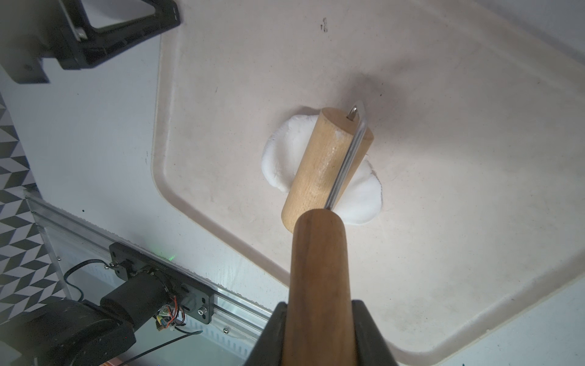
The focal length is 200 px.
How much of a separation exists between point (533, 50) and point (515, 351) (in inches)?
9.81

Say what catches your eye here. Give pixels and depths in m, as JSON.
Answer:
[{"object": "beige plastic tray", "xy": [474, 126], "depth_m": 0.151}, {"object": "pale wooden roller", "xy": [325, 164], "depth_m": 0.134}]

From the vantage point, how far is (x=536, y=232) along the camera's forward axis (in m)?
0.161

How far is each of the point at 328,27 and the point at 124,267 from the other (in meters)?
0.434

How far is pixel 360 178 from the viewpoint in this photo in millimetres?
181

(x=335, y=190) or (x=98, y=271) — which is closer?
(x=335, y=190)

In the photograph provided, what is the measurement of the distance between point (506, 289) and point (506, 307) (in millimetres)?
19

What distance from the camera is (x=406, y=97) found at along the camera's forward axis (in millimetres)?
158

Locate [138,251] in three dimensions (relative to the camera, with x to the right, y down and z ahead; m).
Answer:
(-0.274, 0.095, 0.343)

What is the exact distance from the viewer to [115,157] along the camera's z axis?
28.6cm

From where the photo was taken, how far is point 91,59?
0.481ft

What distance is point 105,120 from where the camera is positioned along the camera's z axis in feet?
0.871

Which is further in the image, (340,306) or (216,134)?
(216,134)

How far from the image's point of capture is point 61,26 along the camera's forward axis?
0.132m

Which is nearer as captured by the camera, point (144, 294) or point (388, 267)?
point (388, 267)

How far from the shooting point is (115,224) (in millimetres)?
346

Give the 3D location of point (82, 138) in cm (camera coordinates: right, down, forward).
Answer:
(-31.4, -7.0, 29.3)

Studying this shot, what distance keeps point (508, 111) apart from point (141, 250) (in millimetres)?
481
